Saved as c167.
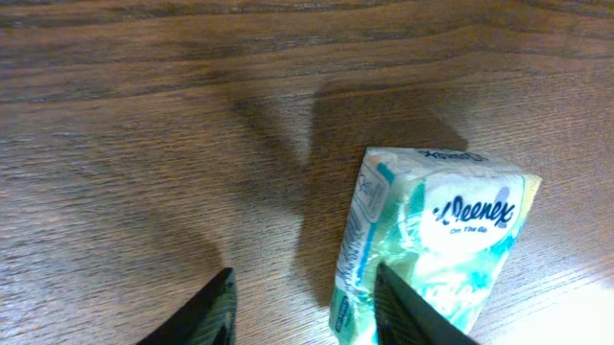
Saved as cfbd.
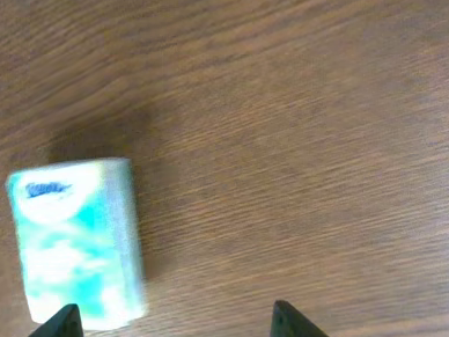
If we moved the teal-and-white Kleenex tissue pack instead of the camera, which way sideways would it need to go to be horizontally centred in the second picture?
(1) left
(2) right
(2) right
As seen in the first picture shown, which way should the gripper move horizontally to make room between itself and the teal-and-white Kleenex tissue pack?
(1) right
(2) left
(2) left
